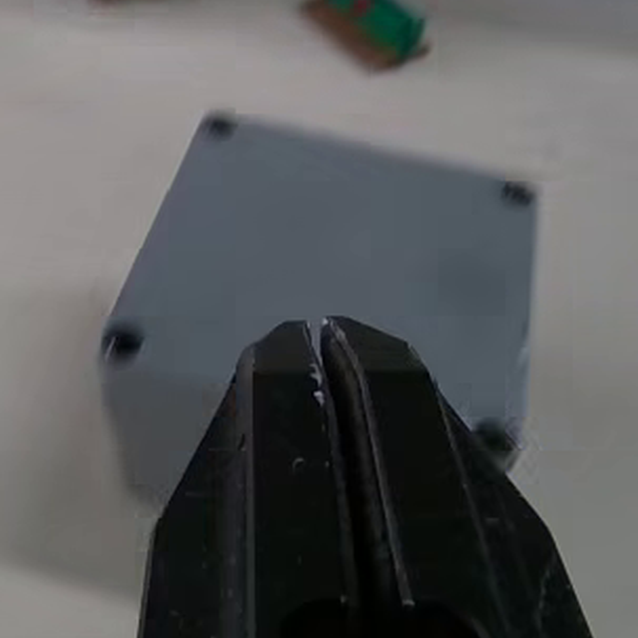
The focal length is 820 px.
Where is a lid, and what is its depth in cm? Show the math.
Position in the image: (352, 234)
Edges: (115, 306), (527, 336)
Size in the image = √((527 - 115)² + (336 - 306)²) = 413 px
Physical size ≈ 8.0 cm
Depth = focal length · physical size / size in the image = 820 · 8.0 / 413 = 15.9 cm
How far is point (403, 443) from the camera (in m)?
0.068
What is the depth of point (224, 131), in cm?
18.8
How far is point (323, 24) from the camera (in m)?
0.303
